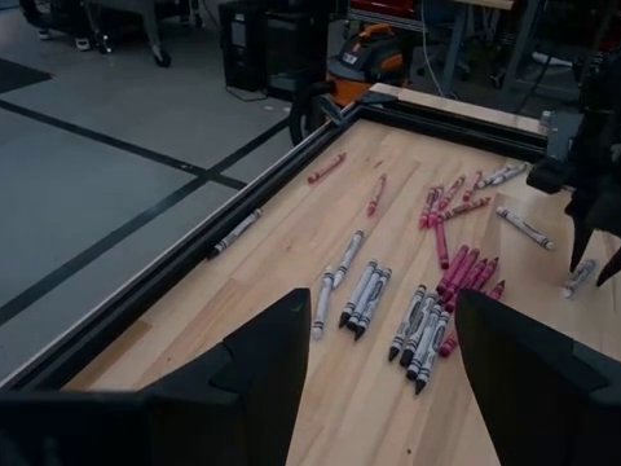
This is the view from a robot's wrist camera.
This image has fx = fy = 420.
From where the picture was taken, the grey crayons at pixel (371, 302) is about 0.4 metres away.
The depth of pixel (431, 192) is 0.5 metres.
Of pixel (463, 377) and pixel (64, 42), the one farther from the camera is pixel (64, 42).
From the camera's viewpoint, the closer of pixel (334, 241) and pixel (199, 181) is pixel (334, 241).
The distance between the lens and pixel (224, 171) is 2.2 metres.
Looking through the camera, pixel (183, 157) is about 2.3 metres away.
